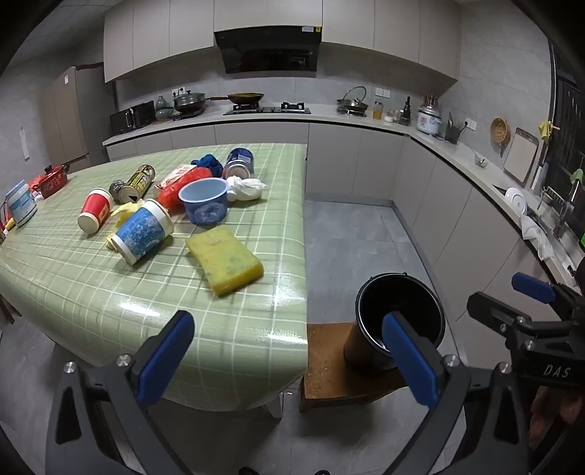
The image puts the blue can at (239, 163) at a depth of forty centimetres.
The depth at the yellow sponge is twenty-five centimetres.
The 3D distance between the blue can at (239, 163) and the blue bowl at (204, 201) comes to fourteen centimetres.
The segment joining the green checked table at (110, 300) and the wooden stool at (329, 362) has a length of fifty-seven centimetres.
